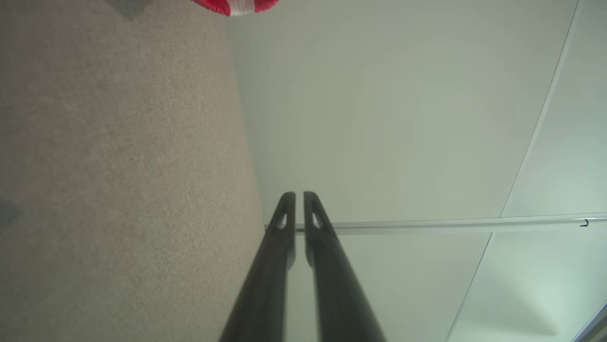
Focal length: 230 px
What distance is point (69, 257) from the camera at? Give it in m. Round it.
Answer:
Estimated at 0.12 metres.
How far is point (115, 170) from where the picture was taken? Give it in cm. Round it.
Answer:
15 centimetres or so.
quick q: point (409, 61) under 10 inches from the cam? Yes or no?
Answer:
No.
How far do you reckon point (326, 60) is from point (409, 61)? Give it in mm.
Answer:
I'd say 195 millimetres.
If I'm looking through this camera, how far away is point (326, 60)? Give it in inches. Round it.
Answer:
21 inches.
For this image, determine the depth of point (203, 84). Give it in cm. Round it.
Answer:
29 centimetres or so.
